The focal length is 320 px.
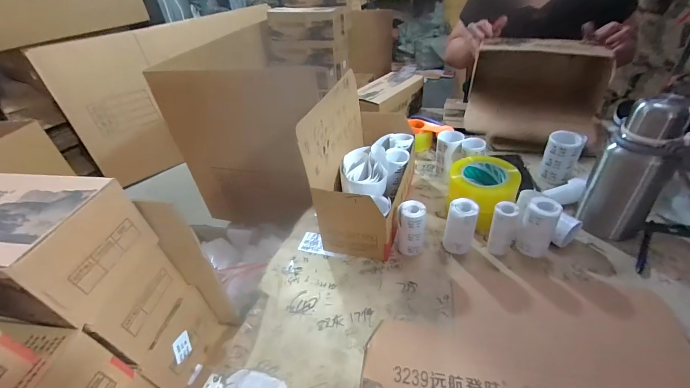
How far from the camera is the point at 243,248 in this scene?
113.0cm

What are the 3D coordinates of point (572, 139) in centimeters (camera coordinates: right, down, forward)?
(47.7, -11.6, 66.4)

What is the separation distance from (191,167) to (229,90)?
1.063 ft

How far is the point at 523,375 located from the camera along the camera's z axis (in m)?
0.423

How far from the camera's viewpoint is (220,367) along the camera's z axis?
1.503ft

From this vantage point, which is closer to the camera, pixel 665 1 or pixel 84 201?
pixel 84 201

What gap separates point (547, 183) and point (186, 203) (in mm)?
1780

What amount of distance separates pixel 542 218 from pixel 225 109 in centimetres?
104.9

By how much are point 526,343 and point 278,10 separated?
1.533 meters

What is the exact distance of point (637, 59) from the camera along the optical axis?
5.385 ft

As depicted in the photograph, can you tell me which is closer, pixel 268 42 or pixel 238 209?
pixel 238 209

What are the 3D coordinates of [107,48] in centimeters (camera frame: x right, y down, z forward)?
(-167.1, -102.4, 222.5)

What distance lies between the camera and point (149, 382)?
0.430m

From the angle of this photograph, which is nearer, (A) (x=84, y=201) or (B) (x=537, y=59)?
(A) (x=84, y=201)

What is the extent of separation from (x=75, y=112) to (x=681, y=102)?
2.882 m

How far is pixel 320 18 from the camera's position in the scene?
4.616 feet

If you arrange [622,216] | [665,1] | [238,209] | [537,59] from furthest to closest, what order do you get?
1. [665,1]
2. [238,209]
3. [537,59]
4. [622,216]

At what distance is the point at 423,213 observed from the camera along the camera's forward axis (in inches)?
21.02

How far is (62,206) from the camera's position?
343 mm

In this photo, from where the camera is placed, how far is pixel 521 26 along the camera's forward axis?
1.028m

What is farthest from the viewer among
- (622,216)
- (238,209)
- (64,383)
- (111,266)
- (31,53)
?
(31,53)

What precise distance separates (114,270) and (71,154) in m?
2.453

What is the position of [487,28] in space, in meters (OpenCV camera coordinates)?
(0.391, -0.456, 0.871)
